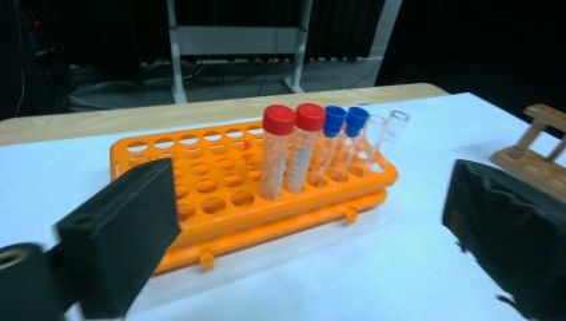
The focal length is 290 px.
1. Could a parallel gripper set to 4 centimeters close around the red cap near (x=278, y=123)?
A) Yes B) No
A
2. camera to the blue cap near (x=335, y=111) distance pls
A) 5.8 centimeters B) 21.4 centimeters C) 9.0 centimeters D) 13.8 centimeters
B
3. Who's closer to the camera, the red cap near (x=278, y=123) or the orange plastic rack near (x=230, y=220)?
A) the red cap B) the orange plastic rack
A
